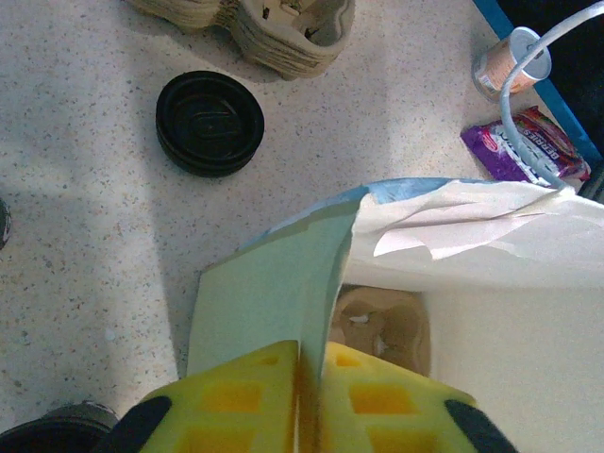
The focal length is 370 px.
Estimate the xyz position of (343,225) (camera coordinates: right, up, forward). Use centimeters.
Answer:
(0.9, 0.0, 8.5)

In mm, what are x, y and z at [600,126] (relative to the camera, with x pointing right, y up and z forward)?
(485, 161, 591)

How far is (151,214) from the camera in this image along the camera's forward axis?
0.315 metres

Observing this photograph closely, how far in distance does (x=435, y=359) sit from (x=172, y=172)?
297 mm

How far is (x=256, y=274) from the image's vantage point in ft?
0.485

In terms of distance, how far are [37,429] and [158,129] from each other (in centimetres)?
21.2

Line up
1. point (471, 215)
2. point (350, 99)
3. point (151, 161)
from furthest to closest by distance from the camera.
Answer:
1. point (350, 99)
2. point (151, 161)
3. point (471, 215)

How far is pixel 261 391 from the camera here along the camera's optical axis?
2.67 inches

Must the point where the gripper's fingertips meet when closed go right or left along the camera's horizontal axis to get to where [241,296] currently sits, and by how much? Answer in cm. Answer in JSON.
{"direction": "left", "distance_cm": 2.9}

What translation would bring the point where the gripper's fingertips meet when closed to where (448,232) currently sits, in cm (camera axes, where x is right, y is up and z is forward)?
(4.7, 3.2, 2.8)

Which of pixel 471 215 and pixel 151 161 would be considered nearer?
pixel 471 215

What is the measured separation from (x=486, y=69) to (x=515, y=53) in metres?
0.038

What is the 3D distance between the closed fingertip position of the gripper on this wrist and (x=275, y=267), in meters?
0.042

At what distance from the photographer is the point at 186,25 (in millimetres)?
319

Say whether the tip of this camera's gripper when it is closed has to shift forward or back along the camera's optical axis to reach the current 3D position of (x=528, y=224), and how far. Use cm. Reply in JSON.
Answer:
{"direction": "forward", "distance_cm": 3.6}

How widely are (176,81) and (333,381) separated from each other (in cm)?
30.0

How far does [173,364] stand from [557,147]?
1.672 feet

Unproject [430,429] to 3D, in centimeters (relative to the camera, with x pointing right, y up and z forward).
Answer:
(2.0, -3.2, 5.7)

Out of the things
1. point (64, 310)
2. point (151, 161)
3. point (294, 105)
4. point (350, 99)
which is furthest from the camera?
point (350, 99)

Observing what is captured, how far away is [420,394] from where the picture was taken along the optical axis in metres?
0.065

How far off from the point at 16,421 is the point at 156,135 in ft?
0.788

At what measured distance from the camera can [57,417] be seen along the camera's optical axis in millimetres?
182

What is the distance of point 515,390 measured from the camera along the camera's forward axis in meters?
0.272

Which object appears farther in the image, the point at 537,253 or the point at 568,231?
the point at 537,253

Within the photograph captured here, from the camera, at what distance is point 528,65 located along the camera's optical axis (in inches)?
18.36

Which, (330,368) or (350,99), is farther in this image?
(350,99)

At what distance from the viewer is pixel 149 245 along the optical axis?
309mm
